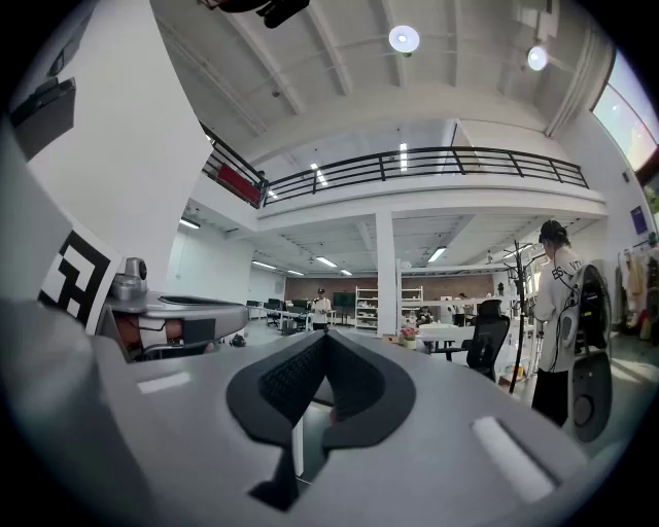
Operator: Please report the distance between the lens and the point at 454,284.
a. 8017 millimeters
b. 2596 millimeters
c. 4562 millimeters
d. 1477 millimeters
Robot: c
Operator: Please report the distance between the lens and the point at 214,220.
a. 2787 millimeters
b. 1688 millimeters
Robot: a
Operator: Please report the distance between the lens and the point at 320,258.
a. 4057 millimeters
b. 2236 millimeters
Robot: a
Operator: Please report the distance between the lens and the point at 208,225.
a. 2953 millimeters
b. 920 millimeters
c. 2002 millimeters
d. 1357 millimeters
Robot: a
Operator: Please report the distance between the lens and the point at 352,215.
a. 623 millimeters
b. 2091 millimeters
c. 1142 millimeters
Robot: b
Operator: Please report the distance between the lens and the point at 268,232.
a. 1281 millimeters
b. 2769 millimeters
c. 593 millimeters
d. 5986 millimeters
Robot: b
